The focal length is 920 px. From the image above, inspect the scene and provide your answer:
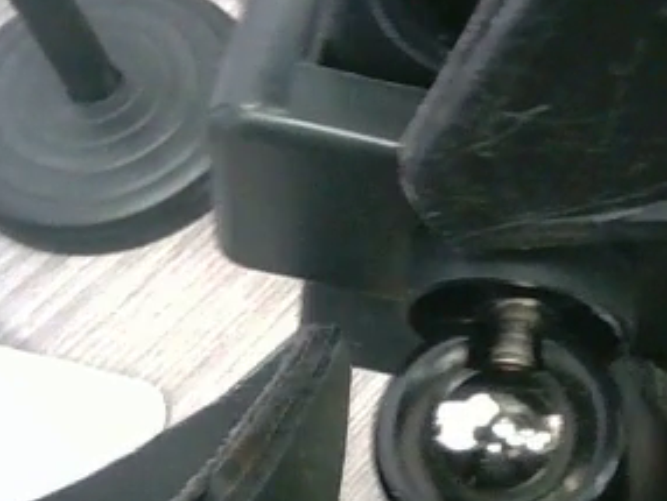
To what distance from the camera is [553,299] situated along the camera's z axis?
100mm

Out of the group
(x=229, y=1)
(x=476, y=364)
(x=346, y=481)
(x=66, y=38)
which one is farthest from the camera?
(x=229, y=1)

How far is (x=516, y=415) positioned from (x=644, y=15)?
0.049 meters

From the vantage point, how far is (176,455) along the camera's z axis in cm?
9.5

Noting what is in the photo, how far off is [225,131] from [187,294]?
0.724 feet

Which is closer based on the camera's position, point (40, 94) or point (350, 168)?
point (350, 168)

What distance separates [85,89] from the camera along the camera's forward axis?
324 millimetres

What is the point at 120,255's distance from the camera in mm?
323

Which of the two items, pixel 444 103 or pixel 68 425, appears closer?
pixel 444 103

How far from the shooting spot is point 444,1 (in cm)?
8.5

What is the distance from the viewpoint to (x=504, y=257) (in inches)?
3.86

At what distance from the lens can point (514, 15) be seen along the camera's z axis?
0.218 ft

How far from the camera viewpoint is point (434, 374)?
0.331ft

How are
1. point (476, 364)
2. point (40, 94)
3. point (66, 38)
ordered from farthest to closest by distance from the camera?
point (40, 94) > point (66, 38) > point (476, 364)

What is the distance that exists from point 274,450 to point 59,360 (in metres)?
0.223

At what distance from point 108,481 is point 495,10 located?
5.6 centimetres

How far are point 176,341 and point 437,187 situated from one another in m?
0.229

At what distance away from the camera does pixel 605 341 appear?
0.339 feet

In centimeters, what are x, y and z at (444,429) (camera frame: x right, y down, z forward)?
(1.2, 1.9, 9.6)

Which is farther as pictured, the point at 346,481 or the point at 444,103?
the point at 346,481

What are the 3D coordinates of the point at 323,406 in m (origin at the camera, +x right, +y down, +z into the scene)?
(-0.001, 0.021, 0.125)

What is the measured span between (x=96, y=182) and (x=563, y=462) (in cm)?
24.9

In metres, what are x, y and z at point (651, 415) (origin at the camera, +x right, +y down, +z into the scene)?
(0.038, 0.020, 0.107)
